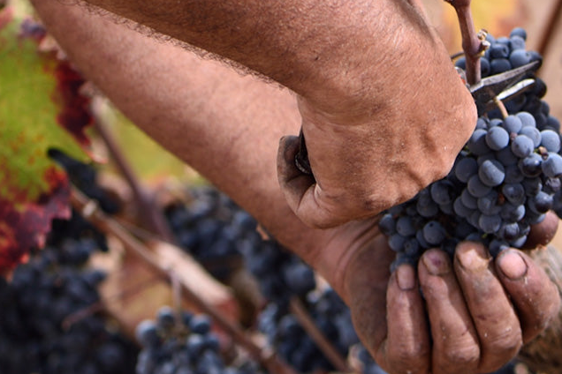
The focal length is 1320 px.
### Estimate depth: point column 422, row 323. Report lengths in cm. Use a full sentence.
The distance between the lens and point column 422, row 323 is 67.8 centimeters.

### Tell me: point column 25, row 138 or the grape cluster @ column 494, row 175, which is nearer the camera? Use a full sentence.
In the depth comparison of point column 25, row 138 and the grape cluster @ column 494, row 175, the closer one is the grape cluster @ column 494, row 175.

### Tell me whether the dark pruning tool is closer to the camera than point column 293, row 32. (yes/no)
No.

